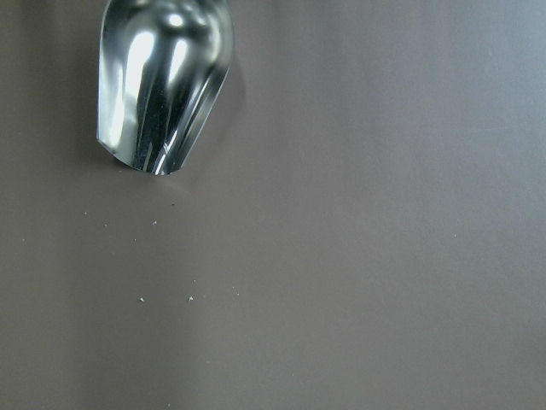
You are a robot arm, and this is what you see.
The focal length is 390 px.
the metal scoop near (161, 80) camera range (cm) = 30
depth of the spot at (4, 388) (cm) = 32
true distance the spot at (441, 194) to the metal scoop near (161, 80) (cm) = 24
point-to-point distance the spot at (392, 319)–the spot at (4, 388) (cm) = 32
